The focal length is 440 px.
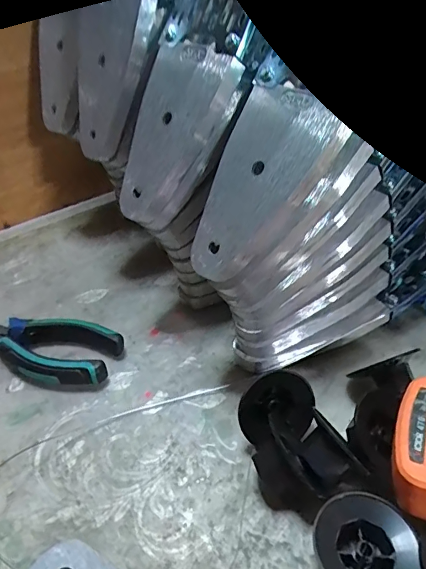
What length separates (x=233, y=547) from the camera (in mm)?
225

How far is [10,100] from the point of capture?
1.622ft

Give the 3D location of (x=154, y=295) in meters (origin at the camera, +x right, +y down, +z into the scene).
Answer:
(-0.052, 0.010, 0.386)

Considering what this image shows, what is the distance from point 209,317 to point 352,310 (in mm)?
113

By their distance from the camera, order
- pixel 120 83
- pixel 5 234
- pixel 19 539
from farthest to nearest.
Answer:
pixel 5 234 > pixel 120 83 > pixel 19 539

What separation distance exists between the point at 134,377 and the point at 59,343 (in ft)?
0.225

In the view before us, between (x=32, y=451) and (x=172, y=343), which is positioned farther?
(x=172, y=343)

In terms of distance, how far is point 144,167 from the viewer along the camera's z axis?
11.61 inches

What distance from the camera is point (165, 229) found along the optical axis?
30.9cm

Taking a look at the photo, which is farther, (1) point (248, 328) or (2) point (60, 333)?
(2) point (60, 333)

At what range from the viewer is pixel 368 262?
302 millimetres

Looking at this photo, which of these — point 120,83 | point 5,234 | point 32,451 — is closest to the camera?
point 32,451

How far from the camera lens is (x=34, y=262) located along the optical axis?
43.3 cm

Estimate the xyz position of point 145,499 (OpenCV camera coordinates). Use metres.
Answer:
(-0.038, 0.122, 0.247)

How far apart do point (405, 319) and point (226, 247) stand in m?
0.184

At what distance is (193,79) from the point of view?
0.279 m

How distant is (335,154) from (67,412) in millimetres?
234

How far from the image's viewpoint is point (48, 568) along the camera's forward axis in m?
0.210

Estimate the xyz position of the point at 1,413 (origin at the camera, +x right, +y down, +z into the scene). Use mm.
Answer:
(-143, 87, 295)

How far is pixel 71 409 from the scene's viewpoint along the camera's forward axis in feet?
0.973

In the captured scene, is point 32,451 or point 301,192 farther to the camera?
point 32,451

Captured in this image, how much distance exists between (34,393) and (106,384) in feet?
0.167

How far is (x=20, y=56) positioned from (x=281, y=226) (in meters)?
0.405
